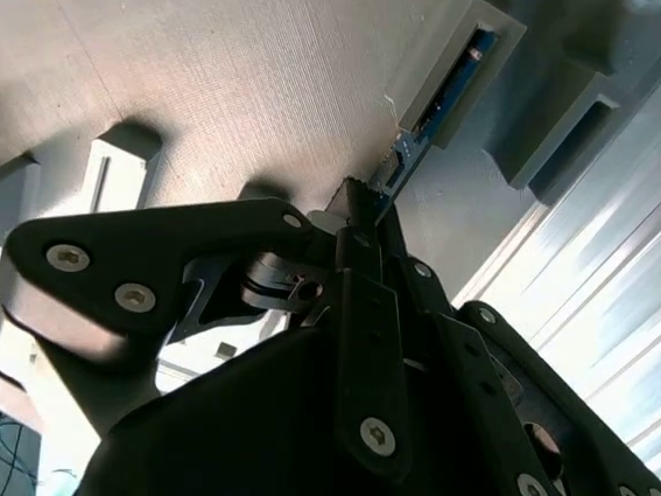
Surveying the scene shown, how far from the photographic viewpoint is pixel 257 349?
82mm

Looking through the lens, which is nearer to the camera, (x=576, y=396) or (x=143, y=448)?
(x=143, y=448)

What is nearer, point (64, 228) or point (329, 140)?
point (64, 228)

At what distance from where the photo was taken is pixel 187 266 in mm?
90

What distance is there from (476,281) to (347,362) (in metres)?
0.117

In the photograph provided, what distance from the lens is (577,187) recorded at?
15.5 cm

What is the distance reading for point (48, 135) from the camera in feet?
0.504

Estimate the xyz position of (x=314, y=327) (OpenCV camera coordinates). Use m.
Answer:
(-0.003, 0.016, 0.091)

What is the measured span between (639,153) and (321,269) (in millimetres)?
112

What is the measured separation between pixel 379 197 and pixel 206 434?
0.317 ft

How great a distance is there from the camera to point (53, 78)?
0.143 meters

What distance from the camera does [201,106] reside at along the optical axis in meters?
0.145

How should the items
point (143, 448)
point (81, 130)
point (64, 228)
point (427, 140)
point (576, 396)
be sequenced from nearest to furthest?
point (143, 448) < point (64, 228) < point (576, 396) < point (427, 140) < point (81, 130)

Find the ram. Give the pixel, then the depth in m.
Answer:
[444,96], 0.119 m

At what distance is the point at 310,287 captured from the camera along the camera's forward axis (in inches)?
4.68

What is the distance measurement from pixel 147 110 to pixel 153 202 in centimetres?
3.3

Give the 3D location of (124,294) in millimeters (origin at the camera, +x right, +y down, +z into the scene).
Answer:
(-34, 8, 75)

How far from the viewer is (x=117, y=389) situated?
0.073m
